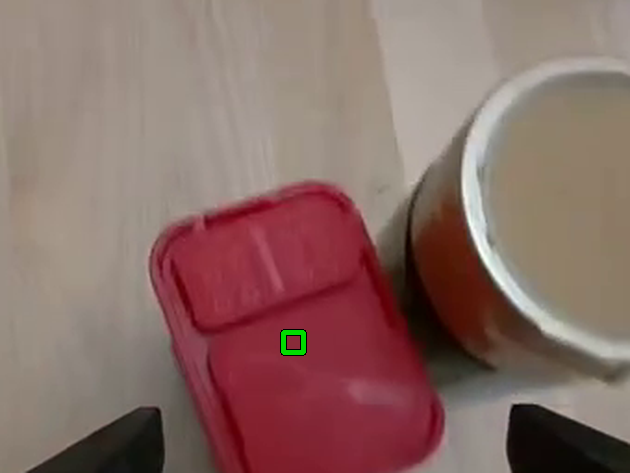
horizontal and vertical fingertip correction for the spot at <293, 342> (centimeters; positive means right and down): (-1, -1)
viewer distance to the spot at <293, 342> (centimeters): 12
